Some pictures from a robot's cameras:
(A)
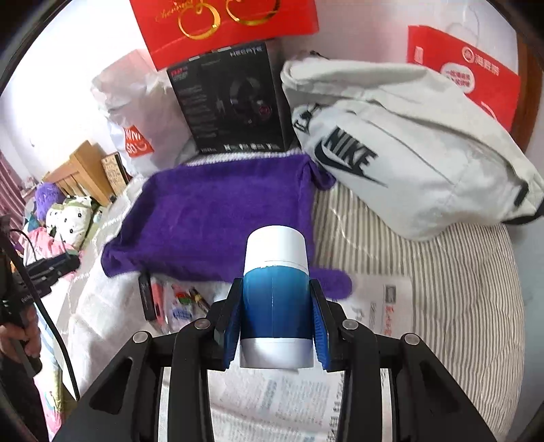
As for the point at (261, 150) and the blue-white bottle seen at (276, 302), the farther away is the point at (261, 150).
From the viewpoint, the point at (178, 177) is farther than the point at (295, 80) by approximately 5.5 inches.
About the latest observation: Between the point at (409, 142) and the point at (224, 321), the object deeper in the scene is the point at (409, 142).
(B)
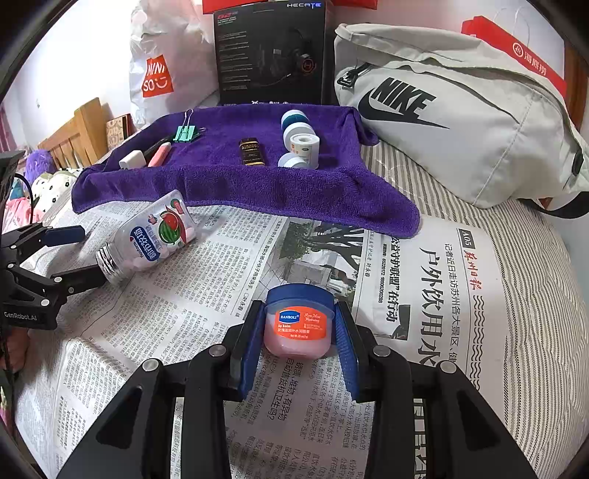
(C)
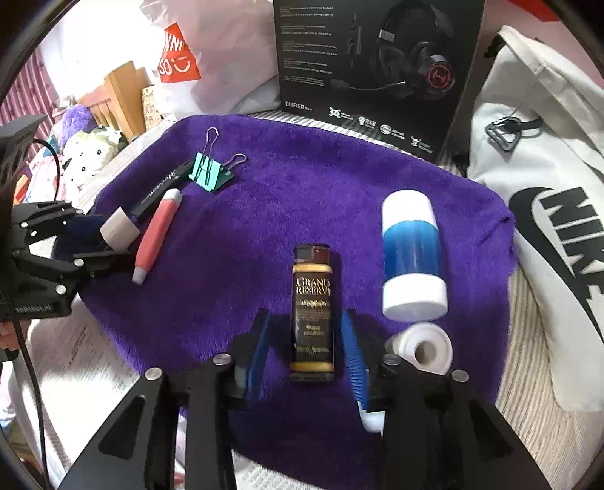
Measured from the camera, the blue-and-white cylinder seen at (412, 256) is 4.3 inches away.
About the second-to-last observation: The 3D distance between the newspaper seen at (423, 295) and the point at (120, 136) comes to 37.5 inches.
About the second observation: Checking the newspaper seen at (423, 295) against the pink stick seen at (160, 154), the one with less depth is the newspaper.
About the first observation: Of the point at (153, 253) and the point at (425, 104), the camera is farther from the point at (153, 253).
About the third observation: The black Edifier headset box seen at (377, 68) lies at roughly 6.3 inches from the camera.
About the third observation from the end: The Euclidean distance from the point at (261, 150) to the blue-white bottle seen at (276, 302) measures 15.0 inches.
